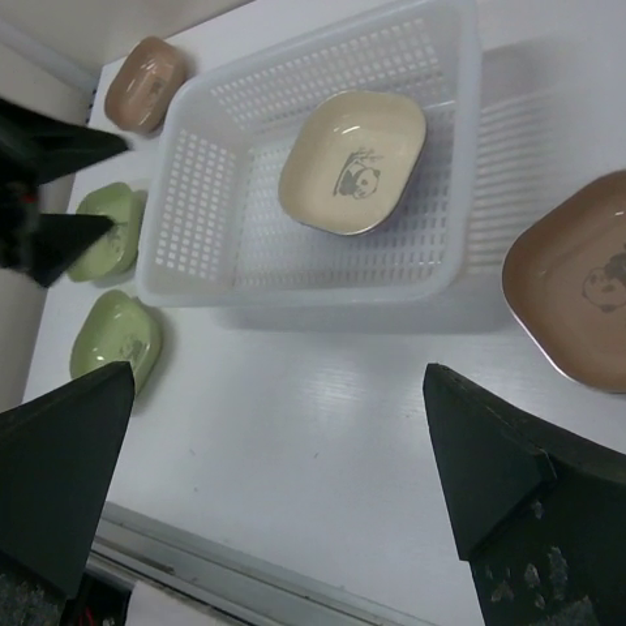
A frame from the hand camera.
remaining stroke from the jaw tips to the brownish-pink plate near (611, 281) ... 0.18 meters.
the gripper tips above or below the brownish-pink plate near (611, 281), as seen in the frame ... Below.
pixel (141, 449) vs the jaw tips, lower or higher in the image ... Lower.
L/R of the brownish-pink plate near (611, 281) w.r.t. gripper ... Right.
